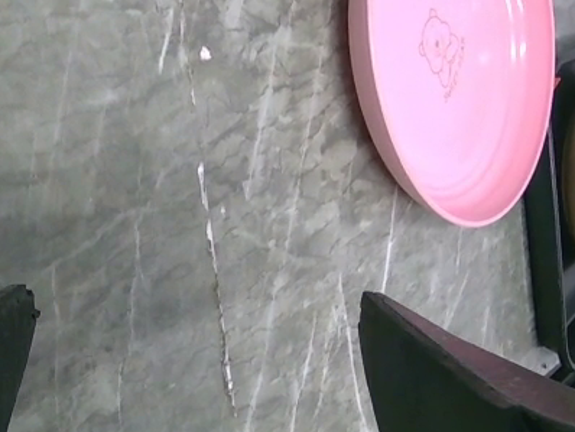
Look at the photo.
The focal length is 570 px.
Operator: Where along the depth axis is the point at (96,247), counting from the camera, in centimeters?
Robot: 18.7 cm
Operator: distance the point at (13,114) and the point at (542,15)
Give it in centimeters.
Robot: 33.9 cm
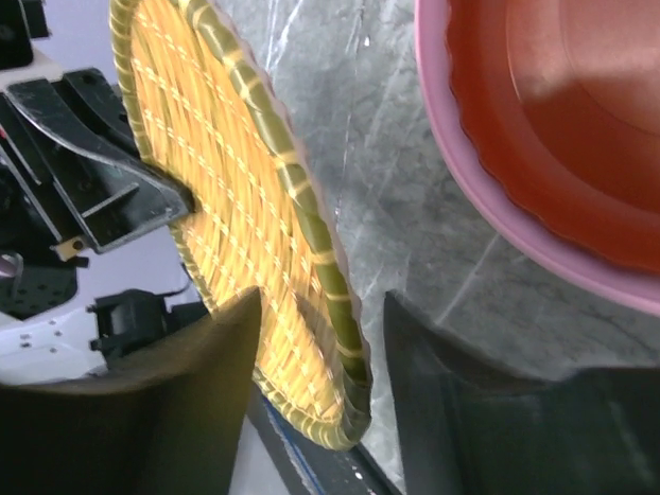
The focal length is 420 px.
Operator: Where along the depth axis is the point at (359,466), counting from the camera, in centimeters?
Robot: 29.3 cm
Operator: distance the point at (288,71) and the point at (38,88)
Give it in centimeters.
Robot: 17.6 cm
